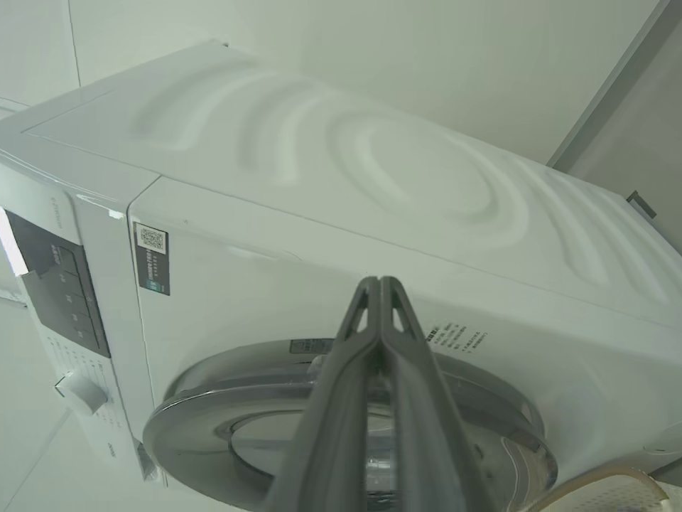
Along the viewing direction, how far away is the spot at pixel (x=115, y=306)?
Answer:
0.287 m
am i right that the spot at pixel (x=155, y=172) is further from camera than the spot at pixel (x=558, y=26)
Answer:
No
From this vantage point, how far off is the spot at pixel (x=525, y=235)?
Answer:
0.365 m
